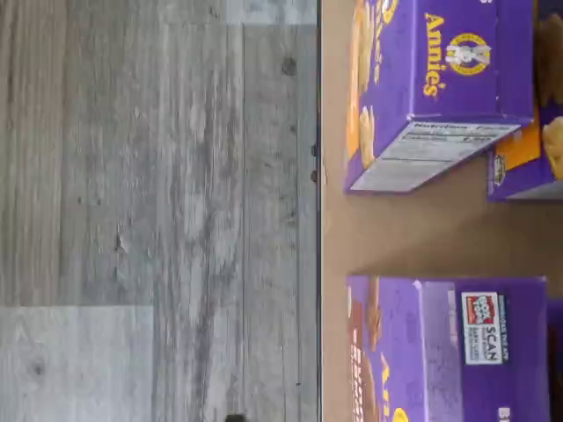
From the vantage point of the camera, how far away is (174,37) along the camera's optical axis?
0.471 meters

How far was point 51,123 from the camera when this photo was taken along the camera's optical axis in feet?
1.528

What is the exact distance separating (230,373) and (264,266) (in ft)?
0.308

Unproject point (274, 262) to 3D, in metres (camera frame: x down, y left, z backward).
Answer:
(0.036, 0.013, -0.457)

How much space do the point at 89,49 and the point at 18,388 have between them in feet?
0.972

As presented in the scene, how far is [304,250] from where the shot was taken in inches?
18.01

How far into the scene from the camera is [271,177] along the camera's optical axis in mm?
462

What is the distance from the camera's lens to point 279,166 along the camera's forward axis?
0.463 metres

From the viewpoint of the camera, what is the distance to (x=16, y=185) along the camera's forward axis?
0.462 meters

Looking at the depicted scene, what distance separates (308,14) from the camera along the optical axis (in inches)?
18.58

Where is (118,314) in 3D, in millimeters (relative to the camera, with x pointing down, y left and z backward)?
(80, 145, -453)

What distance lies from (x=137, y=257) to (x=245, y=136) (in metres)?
0.140

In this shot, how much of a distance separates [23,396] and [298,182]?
0.965 ft

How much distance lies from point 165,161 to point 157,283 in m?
0.106

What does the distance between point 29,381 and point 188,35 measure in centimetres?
32.6

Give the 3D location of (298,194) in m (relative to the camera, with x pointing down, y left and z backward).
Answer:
(-0.023, -0.008, -0.461)

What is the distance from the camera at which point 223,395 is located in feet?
1.469

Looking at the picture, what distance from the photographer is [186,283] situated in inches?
17.93
